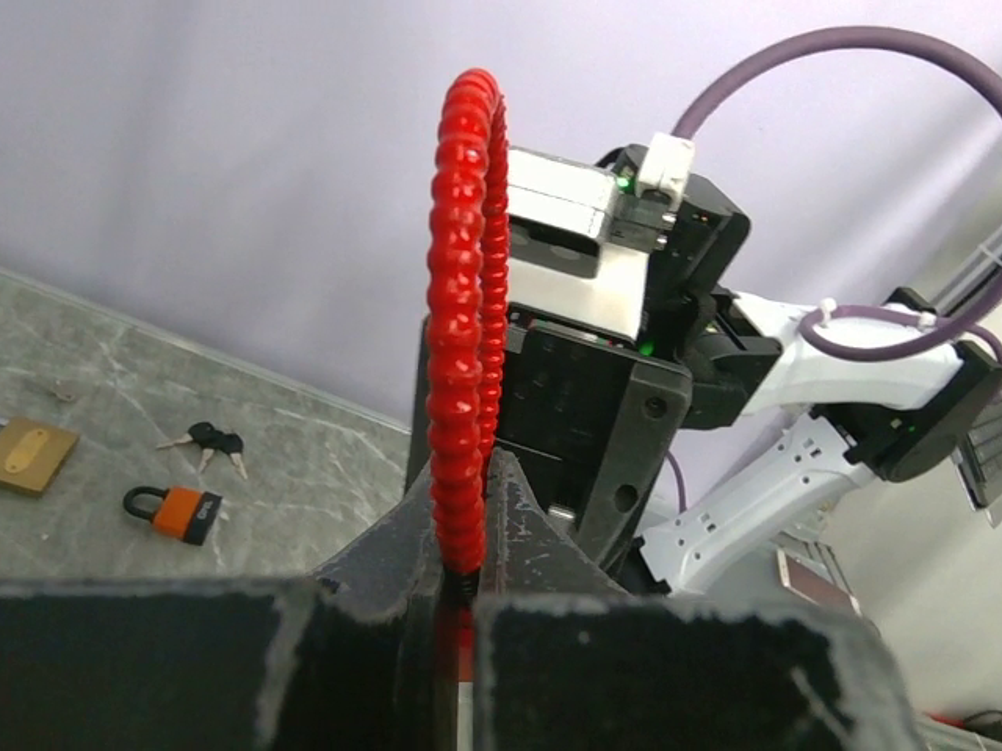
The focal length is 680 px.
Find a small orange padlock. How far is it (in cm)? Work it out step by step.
Position in the image: (182, 517)
Endpoints: (124, 497), (213, 521)
Apparent size = sqrt((213 - 124)**2 + (521 - 497)**2) = 92 px
Real size ~ 7.7 cm
Distance from the camera = focal length * real size / apparent size = 680 * 7.7 / 92 = 56.9 cm
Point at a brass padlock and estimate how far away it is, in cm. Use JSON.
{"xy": [21, 460], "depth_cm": 52.5}
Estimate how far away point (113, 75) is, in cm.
61.9
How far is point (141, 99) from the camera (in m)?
0.632
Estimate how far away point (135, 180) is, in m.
0.676
